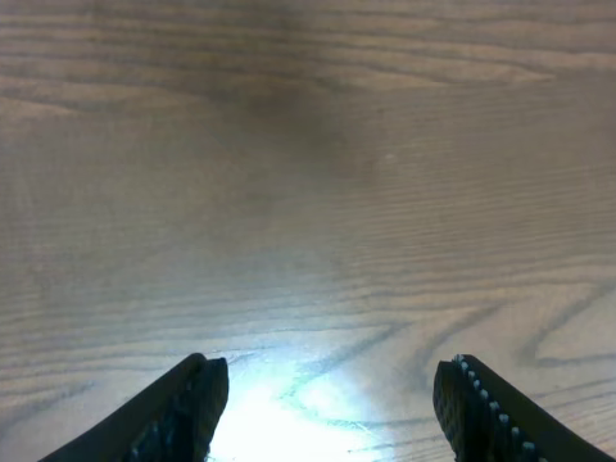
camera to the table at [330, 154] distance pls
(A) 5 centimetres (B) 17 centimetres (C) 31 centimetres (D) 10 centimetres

(C)

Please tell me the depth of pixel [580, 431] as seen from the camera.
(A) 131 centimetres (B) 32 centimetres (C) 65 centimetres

(B)

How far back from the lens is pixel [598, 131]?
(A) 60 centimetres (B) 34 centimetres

(B)

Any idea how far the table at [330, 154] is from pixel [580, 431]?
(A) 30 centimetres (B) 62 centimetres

(A)

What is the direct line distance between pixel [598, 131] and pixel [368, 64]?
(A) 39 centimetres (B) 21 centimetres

(B)

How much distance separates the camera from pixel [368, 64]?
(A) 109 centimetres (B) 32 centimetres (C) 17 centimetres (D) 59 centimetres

(B)

